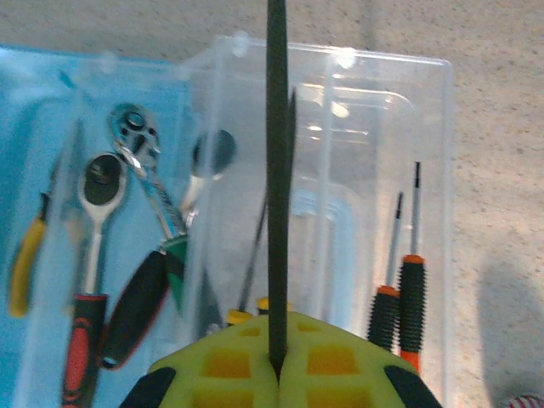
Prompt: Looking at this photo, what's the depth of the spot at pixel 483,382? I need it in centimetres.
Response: roughly 27.3 centimetres

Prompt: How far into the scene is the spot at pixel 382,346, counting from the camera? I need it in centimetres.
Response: roughly 15.9 centimetres

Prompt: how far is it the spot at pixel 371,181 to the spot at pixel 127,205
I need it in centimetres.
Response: roughly 20.1 centimetres

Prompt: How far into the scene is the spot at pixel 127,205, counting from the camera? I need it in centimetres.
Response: roughly 19.7 centimetres

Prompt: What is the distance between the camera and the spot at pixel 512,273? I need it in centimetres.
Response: roughly 28.9 centimetres

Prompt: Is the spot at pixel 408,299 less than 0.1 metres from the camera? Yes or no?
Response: no

